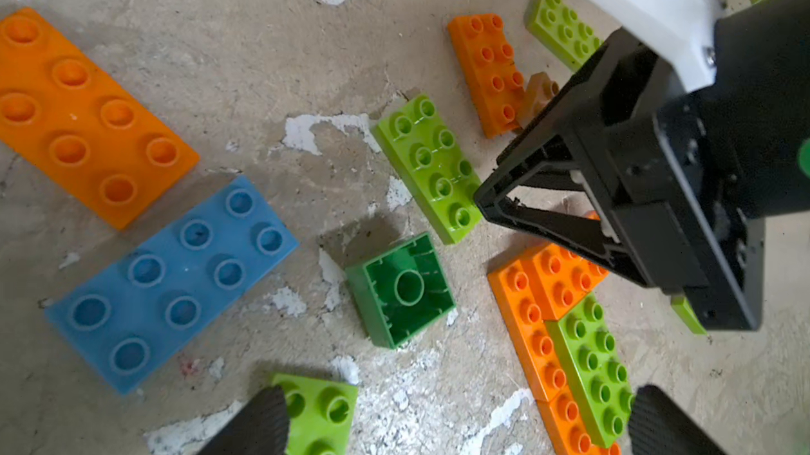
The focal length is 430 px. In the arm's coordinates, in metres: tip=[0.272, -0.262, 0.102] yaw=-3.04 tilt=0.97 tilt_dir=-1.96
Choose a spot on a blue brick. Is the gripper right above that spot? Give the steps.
Blue brick: at (132, 314)
Where the gripper would land: (339, 380)
Gap right in the image ≈ -0.065 m
Gap up in the image ≈ 0.020 m
Image right, in the arm's axes = (cos(yaw), sin(yaw)) = (cos(-3.04), sin(-3.04)) = (-0.995, -0.101)
Image up, in the arm's axes = (-sin(yaw), cos(yaw)) = (0.101, -0.995)
Move = gap right · image right + gap up · image up = -0.065 · (-0.995, -0.101) + 0.020 · (0.101, -0.995) = (0.067, -0.013) m
Target = tip + move = (0.272, -0.262) + (0.067, -0.013) = (0.339, -0.275) m
Length of the move = √(0.067² + (-0.013)²) = 0.068 m
Lined up (within 0.02 m)? 0.068 ≥ 0.02, so no
